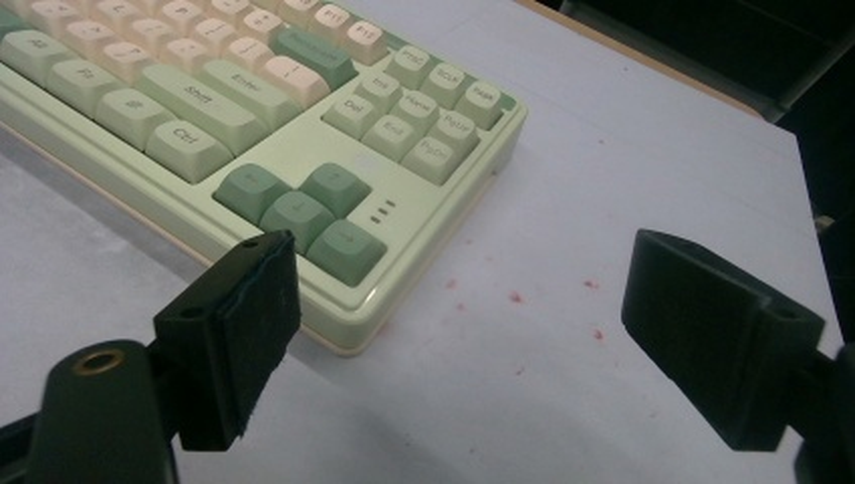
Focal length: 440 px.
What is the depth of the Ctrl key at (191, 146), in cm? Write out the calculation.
Real span ≈ 1.7 cm
Opposite edges: (174, 173), (202, 131)
Span in pixels = √((202 - 174)² + (173 - 131)²) = 50 px
Depth = focal length × real span / span in pixels = 440 × 1.7 / 50 = 15.0 cm
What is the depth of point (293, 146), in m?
0.166
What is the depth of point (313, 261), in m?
0.137
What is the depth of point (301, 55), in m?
0.191
